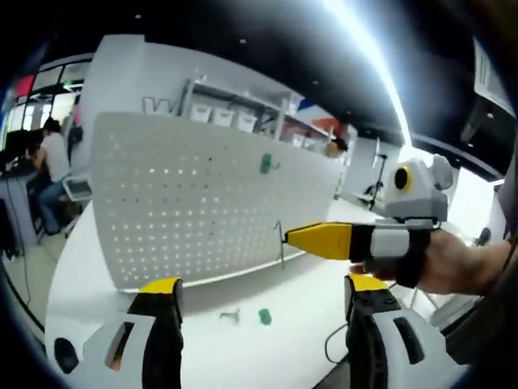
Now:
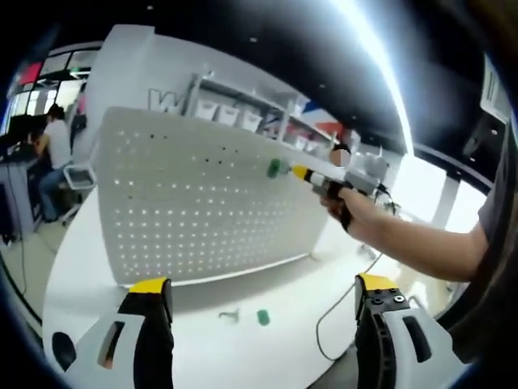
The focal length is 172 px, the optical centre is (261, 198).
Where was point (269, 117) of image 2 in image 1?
[264, 118]
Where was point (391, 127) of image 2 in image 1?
[387, 119]
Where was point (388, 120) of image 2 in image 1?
[384, 112]
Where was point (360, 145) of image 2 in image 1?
[357, 139]
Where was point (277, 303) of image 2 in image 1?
[278, 302]
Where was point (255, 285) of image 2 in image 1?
[256, 285]
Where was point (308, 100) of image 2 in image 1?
[303, 98]
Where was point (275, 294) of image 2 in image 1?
[276, 293]
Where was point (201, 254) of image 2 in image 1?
[199, 255]
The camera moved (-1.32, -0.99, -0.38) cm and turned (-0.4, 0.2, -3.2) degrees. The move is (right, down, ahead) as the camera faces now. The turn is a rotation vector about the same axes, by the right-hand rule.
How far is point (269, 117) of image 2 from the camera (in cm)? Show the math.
Same point in image 1: (264, 118)
Lens distortion: too large to triangulate
Estimated depth ≈ 306.3 cm
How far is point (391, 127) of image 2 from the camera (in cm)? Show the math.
Same point in image 1: (387, 119)
Lens distortion: too large to triangulate
Estimated depth ≈ 313.4 cm
